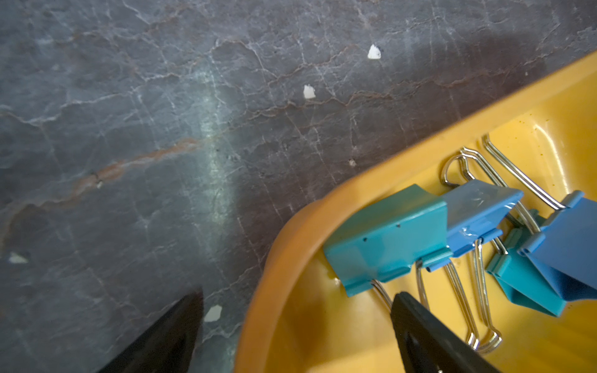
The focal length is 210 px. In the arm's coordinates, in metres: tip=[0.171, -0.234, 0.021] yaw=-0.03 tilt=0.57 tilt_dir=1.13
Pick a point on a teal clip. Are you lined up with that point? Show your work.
Teal clip: pixel (387, 239)
Where the gripper would land: (292, 295)
Offset right in the image ≈ 0.037 m
Offset up in the image ≈ 0.027 m
Image right, in the arm's axes = (cos(yaw), sin(yaw)) = (cos(-0.03), sin(-0.03)) = (1.000, -0.030)
Image up, in the arm's axes = (-sin(yaw), cos(yaw)) = (0.030, 1.000)
Move = offset right × image right + offset up × image up = 0.037 × (1.000, -0.030) + 0.027 × (0.030, 1.000) = (0.038, 0.026) m
Target = tip + move = (0.171, -0.234) + (0.038, 0.026) = (0.209, -0.208) m
Length of the move = √(0.038² + 0.026²) = 0.046 m
Lined up (within 0.02 m)? 0.046 ≥ 0.02, so no
